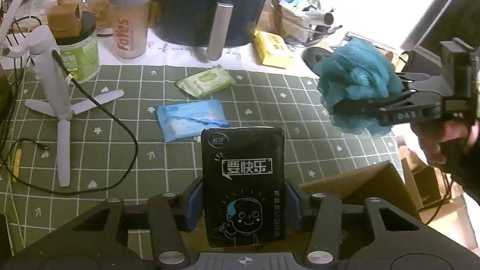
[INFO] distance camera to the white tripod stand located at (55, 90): 288 mm
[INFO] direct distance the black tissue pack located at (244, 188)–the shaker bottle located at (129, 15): 413 mm
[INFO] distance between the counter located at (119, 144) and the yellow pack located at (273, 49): 423 mm
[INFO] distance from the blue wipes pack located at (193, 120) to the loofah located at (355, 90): 277 mm
